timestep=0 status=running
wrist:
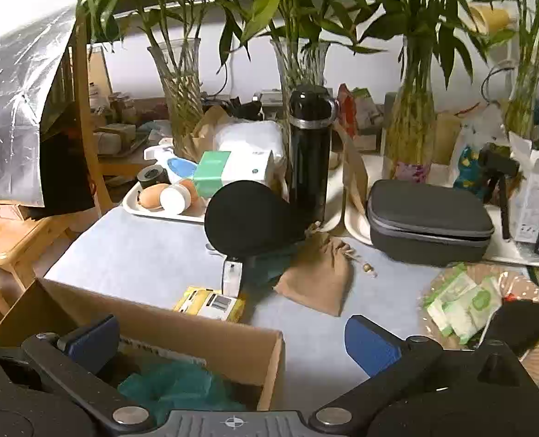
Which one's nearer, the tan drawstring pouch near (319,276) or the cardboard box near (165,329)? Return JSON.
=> {"estimate": "cardboard box"}
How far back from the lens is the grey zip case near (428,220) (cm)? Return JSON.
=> {"estimate_cm": 47.9}
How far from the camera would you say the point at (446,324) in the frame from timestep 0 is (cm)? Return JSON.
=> {"estimate_cm": 40.4}
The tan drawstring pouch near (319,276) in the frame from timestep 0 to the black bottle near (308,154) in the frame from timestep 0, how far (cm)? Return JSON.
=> {"estimate_cm": 18.3}
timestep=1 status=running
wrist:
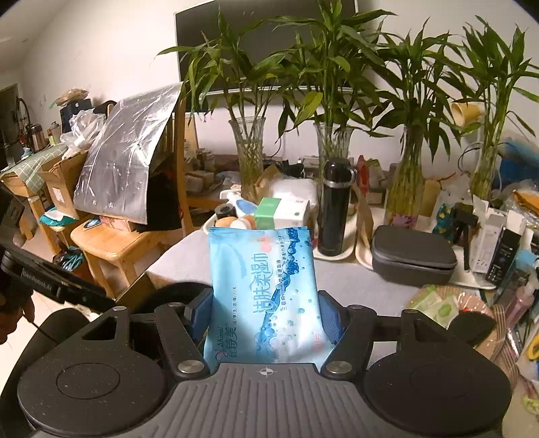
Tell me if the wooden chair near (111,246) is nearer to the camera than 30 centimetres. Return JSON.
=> {"estimate": false}
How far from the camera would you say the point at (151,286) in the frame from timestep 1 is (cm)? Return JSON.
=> {"estimate_cm": 36.2}
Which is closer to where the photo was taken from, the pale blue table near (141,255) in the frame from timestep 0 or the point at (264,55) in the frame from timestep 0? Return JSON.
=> {"estimate": "pale blue table near (141,255) in the frame from timestep 0"}
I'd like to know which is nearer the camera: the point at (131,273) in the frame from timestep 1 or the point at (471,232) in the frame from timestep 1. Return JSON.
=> {"estimate": "point at (471,232) in the frame from timestep 1"}
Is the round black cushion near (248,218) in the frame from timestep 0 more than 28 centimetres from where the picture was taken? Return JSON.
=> {"estimate": true}
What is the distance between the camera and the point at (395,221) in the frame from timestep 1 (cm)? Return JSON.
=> {"estimate_cm": 64.2}
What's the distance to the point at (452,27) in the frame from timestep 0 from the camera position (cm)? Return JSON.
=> {"estimate_cm": 47.0}
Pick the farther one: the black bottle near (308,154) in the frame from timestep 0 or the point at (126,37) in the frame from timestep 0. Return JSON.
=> {"estimate": "point at (126,37) in the frame from timestep 0"}
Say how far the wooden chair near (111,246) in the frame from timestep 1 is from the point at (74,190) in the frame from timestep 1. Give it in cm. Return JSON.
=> {"estimate_cm": 41.8}
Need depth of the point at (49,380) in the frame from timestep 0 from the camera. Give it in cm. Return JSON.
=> {"estimate_cm": 6.0}
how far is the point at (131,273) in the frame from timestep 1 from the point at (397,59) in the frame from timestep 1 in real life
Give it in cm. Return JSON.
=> {"estimate_cm": 101.8}
